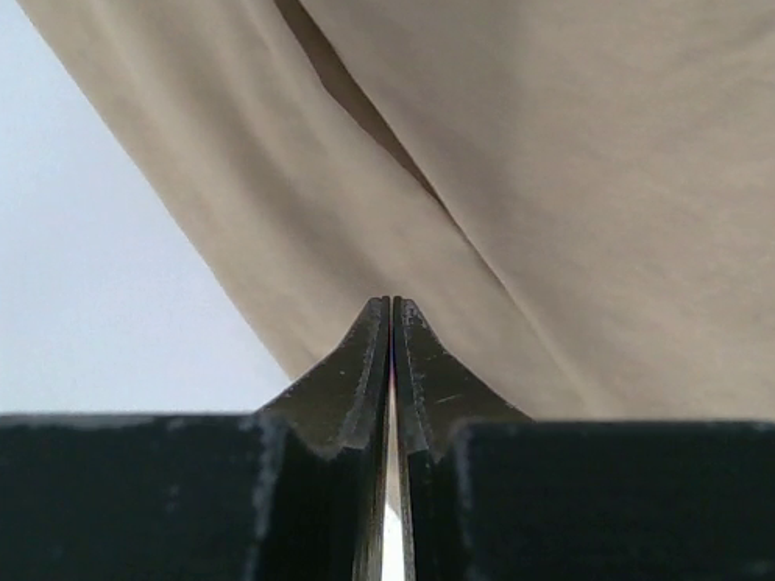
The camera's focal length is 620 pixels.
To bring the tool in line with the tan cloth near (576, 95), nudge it right.
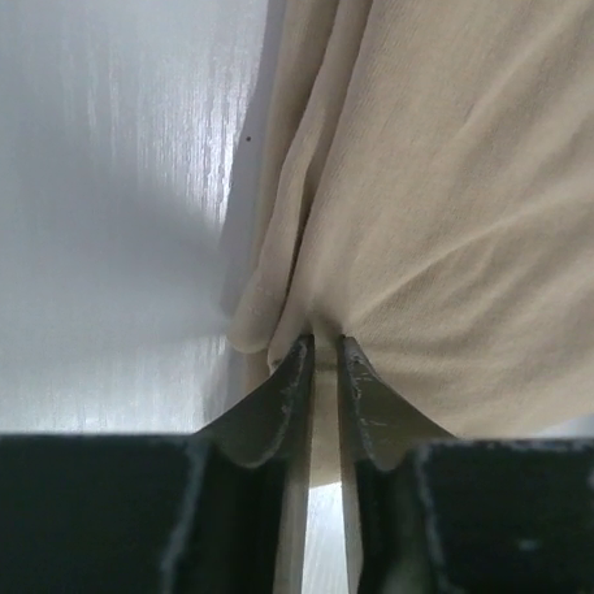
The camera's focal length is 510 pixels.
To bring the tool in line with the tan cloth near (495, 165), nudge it right.
